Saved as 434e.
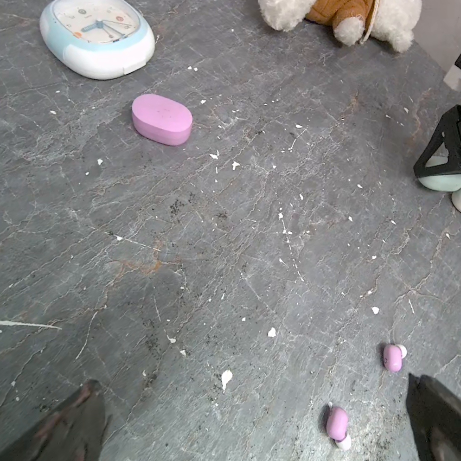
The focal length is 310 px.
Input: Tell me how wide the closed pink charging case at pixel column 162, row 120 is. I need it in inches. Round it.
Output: 2 inches
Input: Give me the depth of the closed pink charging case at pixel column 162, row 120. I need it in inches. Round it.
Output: 12 inches
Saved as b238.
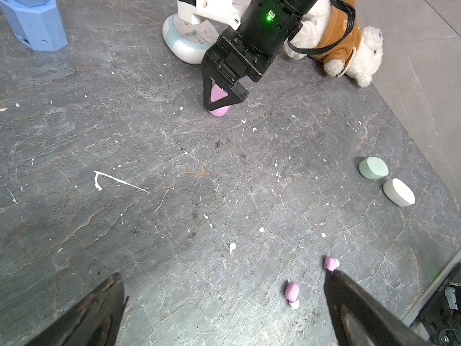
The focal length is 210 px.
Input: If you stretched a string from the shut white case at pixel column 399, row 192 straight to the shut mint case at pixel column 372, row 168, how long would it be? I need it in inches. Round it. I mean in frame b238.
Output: 3 inches
